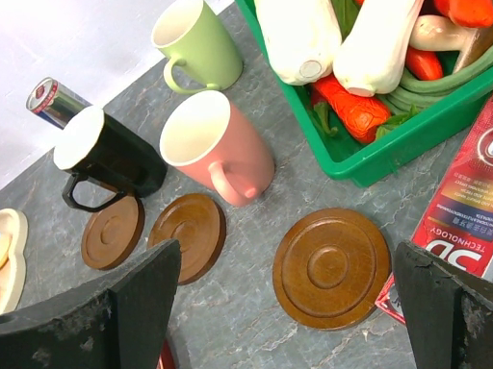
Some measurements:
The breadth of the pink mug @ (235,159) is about 7 centimetres.
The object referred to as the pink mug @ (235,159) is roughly 12 centimetres long.
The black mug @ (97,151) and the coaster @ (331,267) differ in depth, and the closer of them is the coaster.
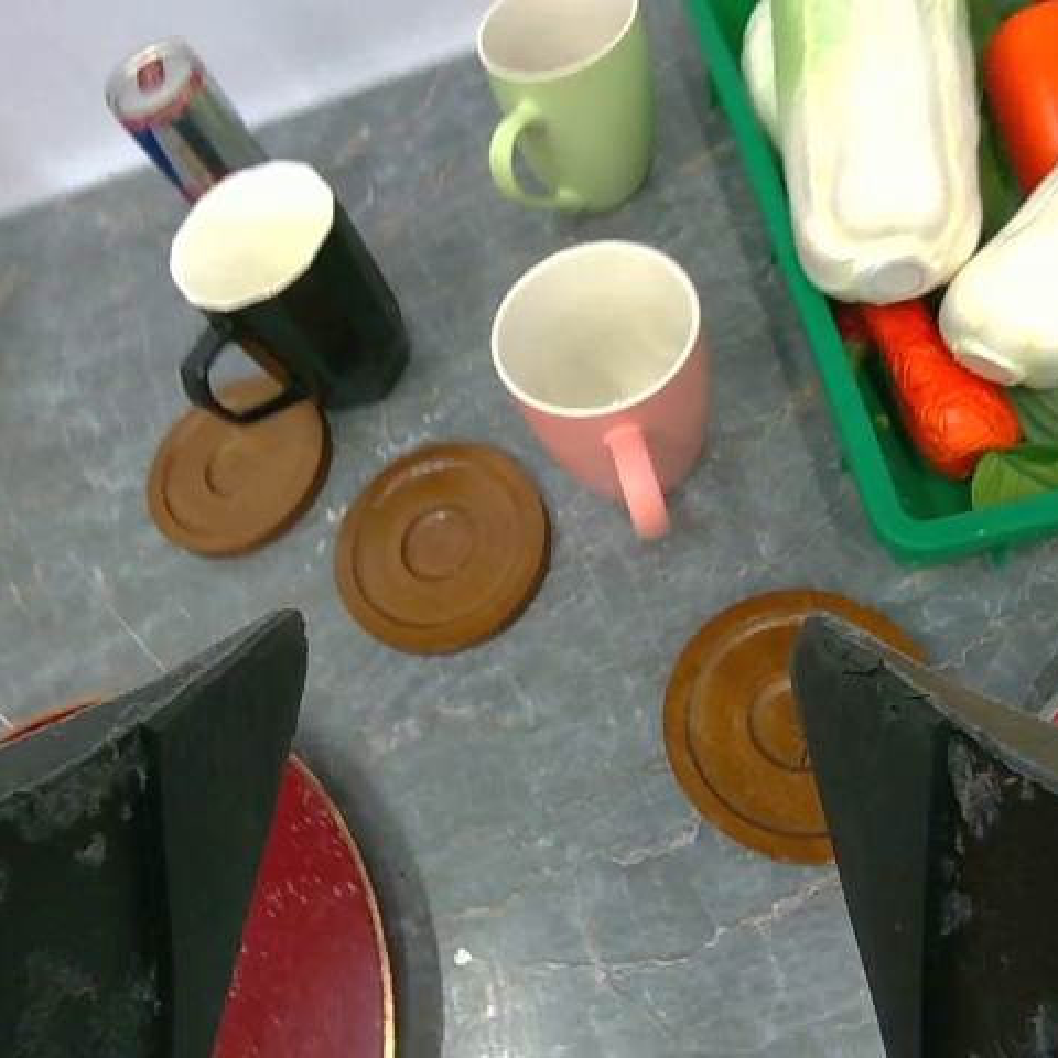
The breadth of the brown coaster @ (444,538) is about 11 centimetres.
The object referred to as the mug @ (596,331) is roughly 11 centimetres long.
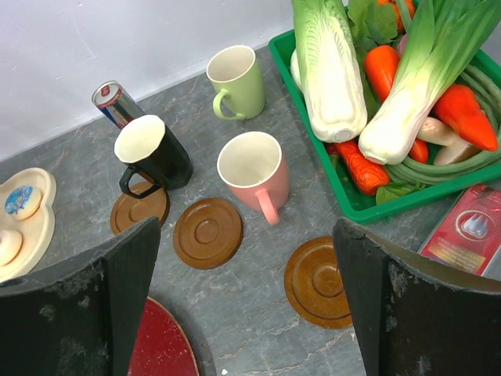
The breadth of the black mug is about 9 centimetres.
